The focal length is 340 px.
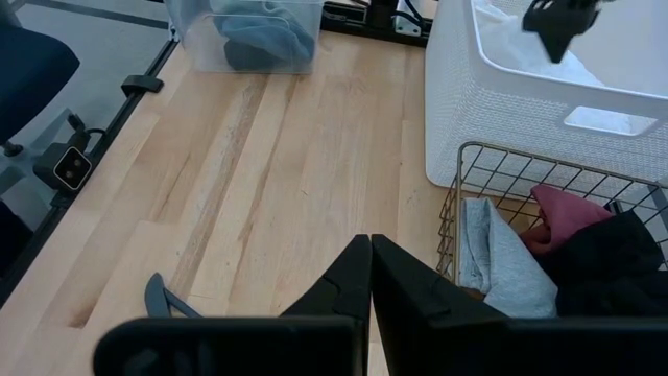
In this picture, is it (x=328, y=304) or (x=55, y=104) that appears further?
(x=55, y=104)

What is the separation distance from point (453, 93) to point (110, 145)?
0.479 metres

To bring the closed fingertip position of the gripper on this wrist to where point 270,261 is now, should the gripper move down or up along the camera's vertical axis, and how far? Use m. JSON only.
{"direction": "down", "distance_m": 0.070}

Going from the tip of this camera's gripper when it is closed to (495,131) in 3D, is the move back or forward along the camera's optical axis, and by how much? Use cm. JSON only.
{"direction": "forward", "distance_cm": 26.5}

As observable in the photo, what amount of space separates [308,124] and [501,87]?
30.1 cm

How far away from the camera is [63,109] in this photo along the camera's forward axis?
159.5cm

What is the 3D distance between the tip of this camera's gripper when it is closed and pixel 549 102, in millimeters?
317

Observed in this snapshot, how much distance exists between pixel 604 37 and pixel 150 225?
2.491ft

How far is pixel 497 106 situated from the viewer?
0.344 metres

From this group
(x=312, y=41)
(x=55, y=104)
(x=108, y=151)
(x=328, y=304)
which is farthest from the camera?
(x=55, y=104)

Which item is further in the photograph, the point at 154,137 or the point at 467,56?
the point at 154,137

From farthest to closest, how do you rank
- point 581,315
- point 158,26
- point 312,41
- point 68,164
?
point 158,26, point 312,41, point 68,164, point 581,315

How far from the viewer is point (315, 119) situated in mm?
554

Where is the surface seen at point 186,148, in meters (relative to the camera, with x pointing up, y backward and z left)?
(0.061, -0.498, 0.218)

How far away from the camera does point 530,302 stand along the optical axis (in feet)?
1.168

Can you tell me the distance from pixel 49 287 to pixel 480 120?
20.24 inches

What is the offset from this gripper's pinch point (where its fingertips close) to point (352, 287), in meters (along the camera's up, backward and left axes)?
(-0.001, 0.041, 0.007)

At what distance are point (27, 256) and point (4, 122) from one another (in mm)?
797

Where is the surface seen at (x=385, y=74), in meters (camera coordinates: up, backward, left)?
(0.216, -0.634, -0.097)

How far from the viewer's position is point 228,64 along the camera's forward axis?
23.01 inches

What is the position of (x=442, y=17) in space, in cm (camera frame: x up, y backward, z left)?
(27.5, -53.6, -17.3)

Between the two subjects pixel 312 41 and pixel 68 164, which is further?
pixel 312 41

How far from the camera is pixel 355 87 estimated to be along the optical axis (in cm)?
60.7

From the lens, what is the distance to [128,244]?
0.410 m

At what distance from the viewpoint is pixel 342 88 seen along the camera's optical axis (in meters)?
0.603

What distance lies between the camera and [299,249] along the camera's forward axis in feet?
1.406

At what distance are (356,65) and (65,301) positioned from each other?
0.565 m
